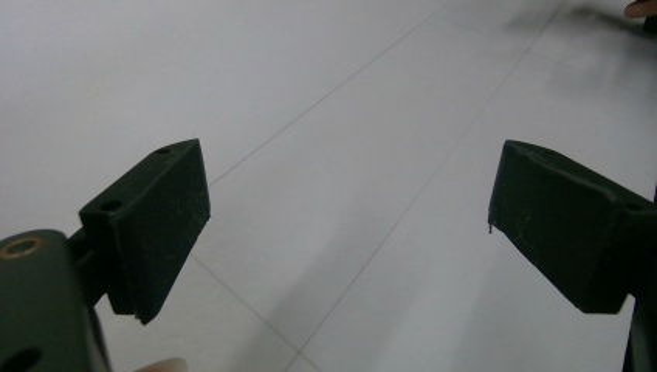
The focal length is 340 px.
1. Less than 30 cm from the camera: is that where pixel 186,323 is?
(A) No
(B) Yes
B
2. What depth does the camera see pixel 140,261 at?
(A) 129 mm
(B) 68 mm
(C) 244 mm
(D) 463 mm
B
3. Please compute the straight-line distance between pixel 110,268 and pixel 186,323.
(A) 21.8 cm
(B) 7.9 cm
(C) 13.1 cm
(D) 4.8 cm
B
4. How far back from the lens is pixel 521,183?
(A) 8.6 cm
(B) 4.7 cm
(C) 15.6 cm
A
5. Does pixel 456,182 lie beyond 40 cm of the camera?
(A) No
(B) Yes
A
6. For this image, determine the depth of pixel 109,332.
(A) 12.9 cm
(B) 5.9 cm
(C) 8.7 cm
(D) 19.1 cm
A
